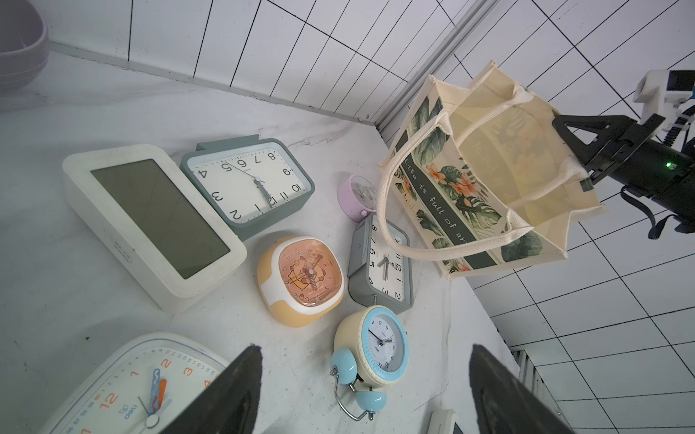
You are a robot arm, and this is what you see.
Operator: Which direction, right or left, would a robot push the canvas bag at (505, 222) to get it to the small lilac round clock at (356, 192)?
Robot: Left
Operator: To reach the grey square analogue alarm clock at (380, 275), does the canvas bag at (505, 222) need to go left or right, judging by the image?
Robot: Left
Operator: To drag the small lilac round clock at (356, 192) across to the grey square analogue alarm clock at (380, 275), does it go up or down in the image?
Robot: Down
Operator: would the gripper's fingertips end up short of the small lilac round clock at (356, 192) after going 140 millimeters forward? Reply YES or NO.
Robot: YES
